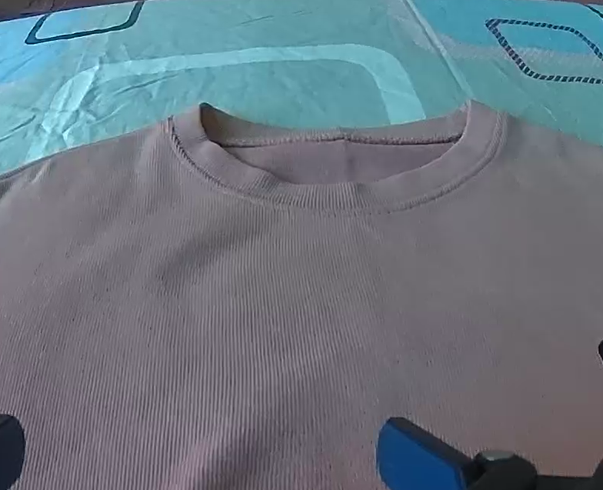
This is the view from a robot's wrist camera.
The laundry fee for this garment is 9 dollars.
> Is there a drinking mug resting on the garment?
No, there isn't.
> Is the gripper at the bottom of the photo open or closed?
The gripper looks open, with a wide gap between its two fingers.
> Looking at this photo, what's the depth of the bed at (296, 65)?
404 millimetres
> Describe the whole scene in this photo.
A pinkish-mauve ribbed top with a round neckline lies spread out on a teal fabric printed with rounded shapes. Dark gripper parts, one with a blue face, show along the bottom edge of the view.
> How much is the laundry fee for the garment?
9 dollars
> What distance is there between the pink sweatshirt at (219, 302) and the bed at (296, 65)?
224 millimetres
